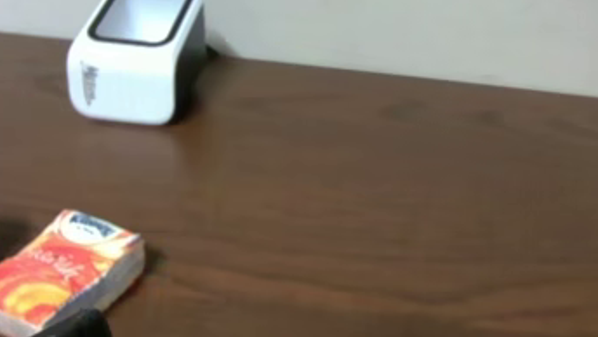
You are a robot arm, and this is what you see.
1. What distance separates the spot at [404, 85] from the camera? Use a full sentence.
The distance between the lens and the spot at [404, 85] is 56.5 centimeters.
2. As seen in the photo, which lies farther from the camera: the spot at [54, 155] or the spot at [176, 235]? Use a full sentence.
Between the spot at [54, 155] and the spot at [176, 235], the greater distance from the camera belongs to the spot at [54, 155].
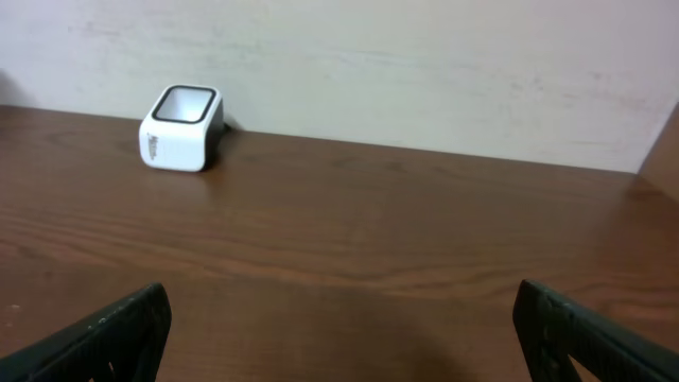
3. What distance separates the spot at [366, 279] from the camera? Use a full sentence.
The distance between the lens and the spot at [366, 279] is 32.6 centimeters.
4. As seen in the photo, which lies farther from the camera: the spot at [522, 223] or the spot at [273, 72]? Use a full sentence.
Between the spot at [522, 223] and the spot at [273, 72], the greater distance from the camera belongs to the spot at [273, 72].
